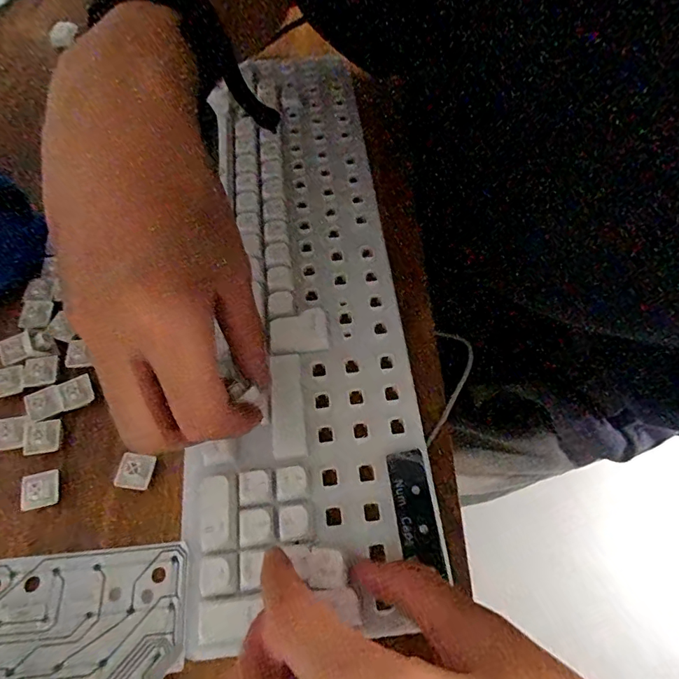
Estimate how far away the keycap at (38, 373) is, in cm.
26.3
